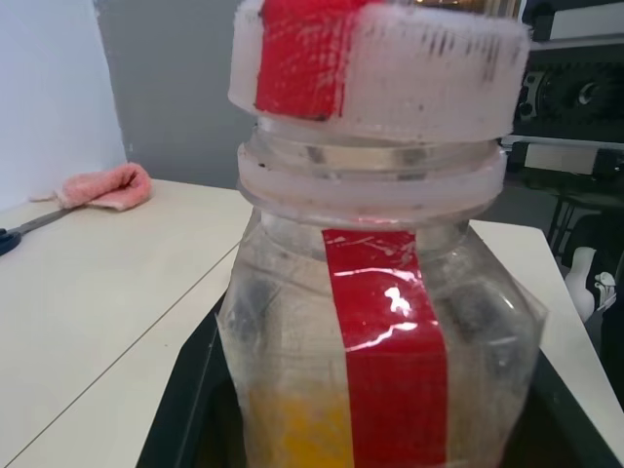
### Taking point <310, 52> as the closer one, how much farther is point <94, 19>?
59.0 cm.

### What's the z-distance of point <80, 203> from the camera?
57.1 cm.

### Point <569, 315> — depth?
36.5 cm.

